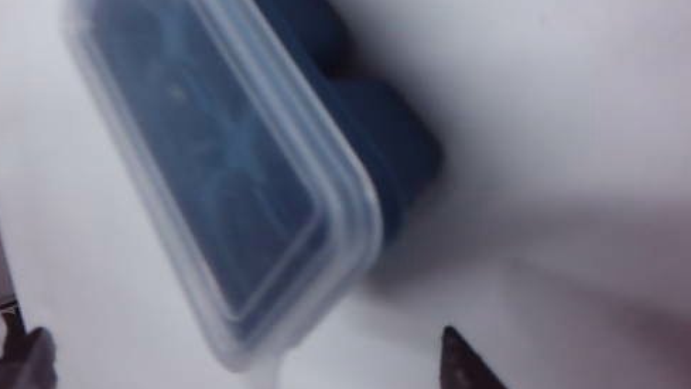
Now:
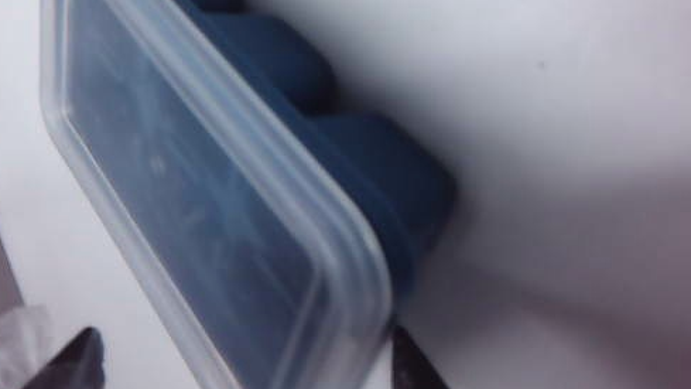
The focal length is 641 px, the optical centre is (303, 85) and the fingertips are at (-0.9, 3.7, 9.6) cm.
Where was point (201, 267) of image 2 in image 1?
[202, 190]
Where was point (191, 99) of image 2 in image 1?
[222, 41]
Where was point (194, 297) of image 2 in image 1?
[191, 215]
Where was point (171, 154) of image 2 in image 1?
[189, 86]
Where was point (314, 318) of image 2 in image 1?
[306, 251]
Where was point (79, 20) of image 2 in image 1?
out of view
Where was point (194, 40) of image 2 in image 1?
out of view
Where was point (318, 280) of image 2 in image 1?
[317, 220]
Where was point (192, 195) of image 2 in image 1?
[206, 126]
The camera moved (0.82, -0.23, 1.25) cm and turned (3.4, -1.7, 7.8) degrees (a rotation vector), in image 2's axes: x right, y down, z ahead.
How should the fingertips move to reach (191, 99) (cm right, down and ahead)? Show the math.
Same point in image 1: (222, 41)
Lens distortion: small
With the camera's turn undone = (222, 41) rotated by (-3.4, 1.7, -7.8) degrees = (239, 89)
Disparity in x = 239 - 191 = 48 px
Pixels from centre = 239 - 303 = -64 px
Depth = (focal length · move right - pixels from centre · move ahead) / disparity = (641 · 0.82 - (-64) · 1.25) / 48 = (525.62 - (-80)) / 48 = 605.62 / 48 = 12.6 cm
Right of the camera = (x - centre x) · depth / focal length = (191 - 303) · 12.6 / 641 = -2.2 cm
Down from the camera = (y - centre y) · depth / focal length = (99 - 85) · 12.6 / 641 = 0.3 cm
Offset = (right, down, depth) - fingertips = (-2.2, 0.3, 12.6) - (-0.9, 3.7, 9.6) = (-1.3, -3.4, 3.0) cm
Would closing now pinch that exact spot? no
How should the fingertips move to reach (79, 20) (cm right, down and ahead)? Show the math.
Same point in image 1: out of view, so can't triangulate
Depth by eye ≈ 15.1 cm
Right of the camera = (x - centre x) · depth / focal length = (79 - 303) · 15.1 / 641 = -5.3 cm
Down from the camera = (y - centre y) · depth / focal length = (20 - 85) · 15.1 / 641 = -1.5 cm
Offset = (right, down, depth) - fingertips = (-5.3, -1.5, 15.1) - (-0.9, 3.7, 9.6) = (-4.4, -5.2, 5.5) cm
Would closing now pinch that exact spot? no
